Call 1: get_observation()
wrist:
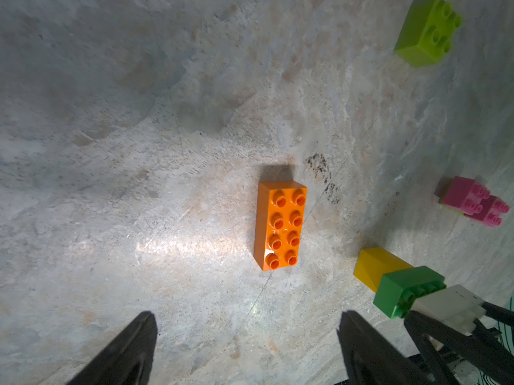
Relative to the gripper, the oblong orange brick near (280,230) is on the right.
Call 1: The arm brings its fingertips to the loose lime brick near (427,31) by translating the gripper 0.132 m to the right, 0.118 m up and 0.132 m forward.
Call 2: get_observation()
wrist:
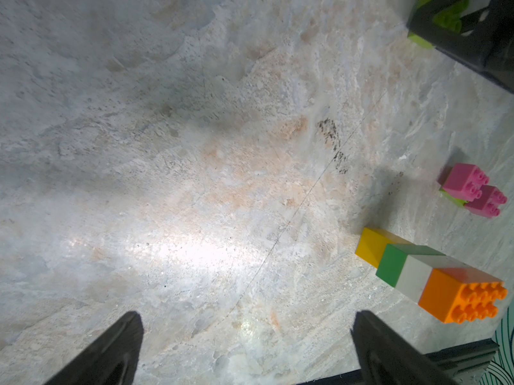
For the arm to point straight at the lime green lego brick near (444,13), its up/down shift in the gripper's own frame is 0.133 m up.
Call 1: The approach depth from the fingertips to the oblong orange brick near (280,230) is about 0.070 m.
